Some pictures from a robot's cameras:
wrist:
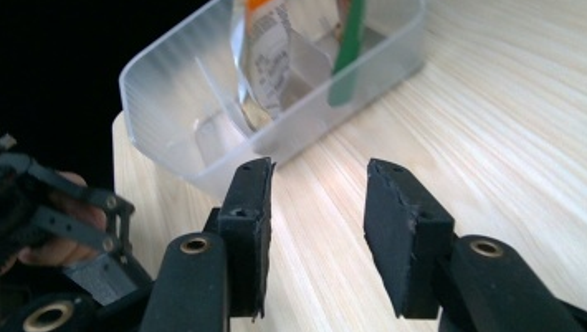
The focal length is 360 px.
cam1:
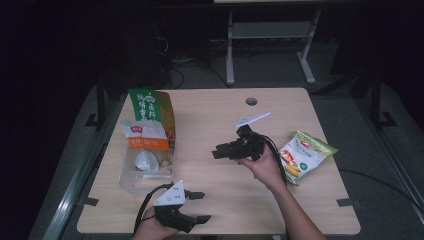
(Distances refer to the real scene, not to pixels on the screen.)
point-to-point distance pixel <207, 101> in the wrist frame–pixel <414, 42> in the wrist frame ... 0.208 metres
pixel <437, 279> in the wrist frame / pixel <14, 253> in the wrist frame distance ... 0.213 metres
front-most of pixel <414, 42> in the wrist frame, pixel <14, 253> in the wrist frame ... pixel <14, 253> in the wrist frame
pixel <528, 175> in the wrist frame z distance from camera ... 0.215 metres
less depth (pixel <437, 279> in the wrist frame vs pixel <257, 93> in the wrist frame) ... pixel <437, 279> in the wrist frame
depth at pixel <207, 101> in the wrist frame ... 0.371 metres
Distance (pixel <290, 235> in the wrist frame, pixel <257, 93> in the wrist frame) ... 0.105 metres
